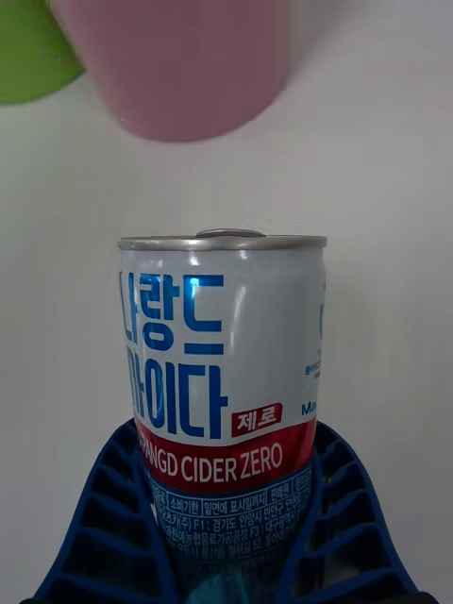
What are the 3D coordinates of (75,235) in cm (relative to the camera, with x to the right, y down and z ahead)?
(-10.4, -4.9, 26.1)

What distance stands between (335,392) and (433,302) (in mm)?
74

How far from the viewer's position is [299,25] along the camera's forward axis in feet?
0.986

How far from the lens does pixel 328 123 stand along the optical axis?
259 mm

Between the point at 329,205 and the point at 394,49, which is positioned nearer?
the point at 329,205

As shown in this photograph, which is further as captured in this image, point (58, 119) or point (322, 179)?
point (58, 119)

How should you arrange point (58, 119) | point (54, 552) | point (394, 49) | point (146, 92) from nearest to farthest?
point (54, 552), point (146, 92), point (394, 49), point (58, 119)

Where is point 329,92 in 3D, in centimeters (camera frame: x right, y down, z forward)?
(7.9, -15.6, 26.9)

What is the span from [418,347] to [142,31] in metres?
0.220

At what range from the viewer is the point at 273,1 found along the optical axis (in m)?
0.204

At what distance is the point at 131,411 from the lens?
8.25 inches

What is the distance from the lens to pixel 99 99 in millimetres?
308

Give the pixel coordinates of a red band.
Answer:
(225, 461)

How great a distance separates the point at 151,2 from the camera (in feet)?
0.584

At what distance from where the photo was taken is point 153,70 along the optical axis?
21.2 cm

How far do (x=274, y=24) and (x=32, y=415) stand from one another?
10.69 inches

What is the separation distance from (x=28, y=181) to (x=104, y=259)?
0.105 metres

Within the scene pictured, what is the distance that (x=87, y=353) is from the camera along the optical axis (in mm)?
227
